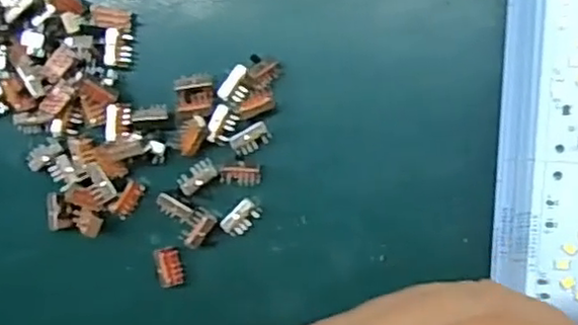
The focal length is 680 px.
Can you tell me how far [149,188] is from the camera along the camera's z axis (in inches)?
9.52

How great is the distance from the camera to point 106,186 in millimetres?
236

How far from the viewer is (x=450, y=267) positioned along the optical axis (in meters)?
0.23

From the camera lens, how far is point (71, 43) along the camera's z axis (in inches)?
9.35

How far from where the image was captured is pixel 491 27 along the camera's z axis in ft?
0.75

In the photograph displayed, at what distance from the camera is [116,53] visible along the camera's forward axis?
241 mm

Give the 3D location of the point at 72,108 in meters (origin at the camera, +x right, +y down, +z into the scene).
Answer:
(-0.076, -0.019, 0.242)

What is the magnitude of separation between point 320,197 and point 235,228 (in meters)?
0.03

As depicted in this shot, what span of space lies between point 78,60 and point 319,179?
0.09 metres

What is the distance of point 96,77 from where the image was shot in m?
0.24

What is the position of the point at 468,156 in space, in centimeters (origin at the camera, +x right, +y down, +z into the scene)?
(6.3, -0.2, 23.3)

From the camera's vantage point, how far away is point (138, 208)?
243mm

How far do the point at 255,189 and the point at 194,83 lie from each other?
0.04 metres

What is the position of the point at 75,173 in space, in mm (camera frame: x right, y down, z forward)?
(-74, 4, 241)

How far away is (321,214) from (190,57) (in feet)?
0.24

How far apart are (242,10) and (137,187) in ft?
0.24

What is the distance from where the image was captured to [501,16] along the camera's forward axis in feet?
0.75

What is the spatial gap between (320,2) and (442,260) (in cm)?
10.0
